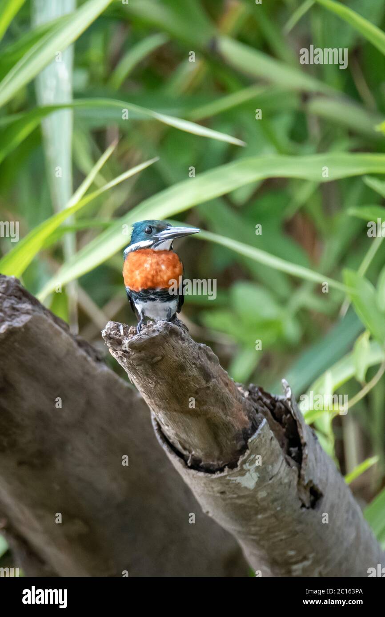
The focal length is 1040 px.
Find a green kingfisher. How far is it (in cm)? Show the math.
Position in the image: (154, 270)
Opposite edges: (138, 332), (156, 221)
Span in the image = sqrt((156 - 138)^2 + (332 - 221)^2) = 112 px
Real span: about 12.8 cm
Distance = focal length * real span / span in the image = 1040 * 12.8 / 112 = 118.9 cm
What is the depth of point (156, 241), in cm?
118.8
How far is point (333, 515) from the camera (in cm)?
115.7
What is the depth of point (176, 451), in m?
1.10
